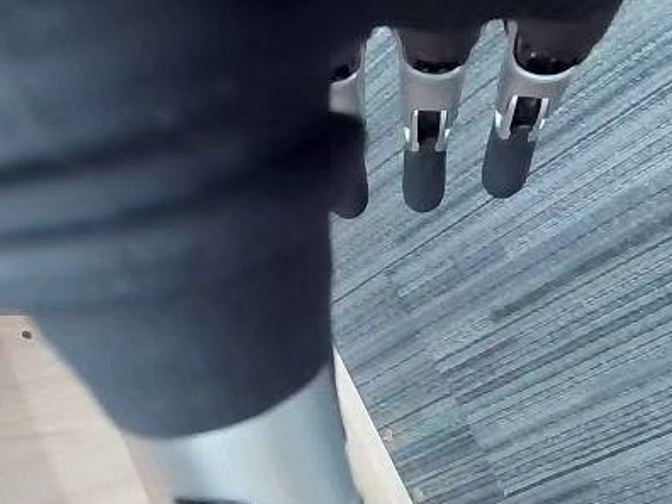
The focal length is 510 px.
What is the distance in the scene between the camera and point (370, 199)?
0.70m

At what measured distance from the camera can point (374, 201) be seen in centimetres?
69.4

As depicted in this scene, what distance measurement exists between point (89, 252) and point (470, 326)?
0.61m

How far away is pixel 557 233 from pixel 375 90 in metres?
0.30

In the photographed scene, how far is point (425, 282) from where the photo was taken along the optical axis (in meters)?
0.65

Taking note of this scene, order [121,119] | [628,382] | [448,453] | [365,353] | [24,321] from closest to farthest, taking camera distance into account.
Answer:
[121,119], [628,382], [448,453], [365,353], [24,321]

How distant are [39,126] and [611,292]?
59.9 centimetres

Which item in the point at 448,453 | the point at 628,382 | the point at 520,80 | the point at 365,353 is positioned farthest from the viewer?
the point at 365,353

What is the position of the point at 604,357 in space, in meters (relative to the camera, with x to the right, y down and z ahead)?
(0.295, 0.115, 0.541)

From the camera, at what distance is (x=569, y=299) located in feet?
1.85

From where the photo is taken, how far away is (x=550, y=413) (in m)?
0.56

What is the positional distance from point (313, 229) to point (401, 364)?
0.63 metres

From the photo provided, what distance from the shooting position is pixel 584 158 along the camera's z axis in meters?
0.57

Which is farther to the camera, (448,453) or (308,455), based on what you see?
(448,453)

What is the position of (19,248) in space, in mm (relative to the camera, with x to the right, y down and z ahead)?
(-26, 0, 44)

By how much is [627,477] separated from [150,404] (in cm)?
62.1

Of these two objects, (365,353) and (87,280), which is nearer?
(87,280)

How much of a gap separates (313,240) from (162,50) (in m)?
0.02

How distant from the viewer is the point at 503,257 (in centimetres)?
60.4

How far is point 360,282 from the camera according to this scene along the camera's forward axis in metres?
0.70

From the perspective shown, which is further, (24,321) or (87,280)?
(24,321)

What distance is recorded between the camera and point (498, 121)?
158mm

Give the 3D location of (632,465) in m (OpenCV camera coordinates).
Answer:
(0.322, 0.231, 0.518)
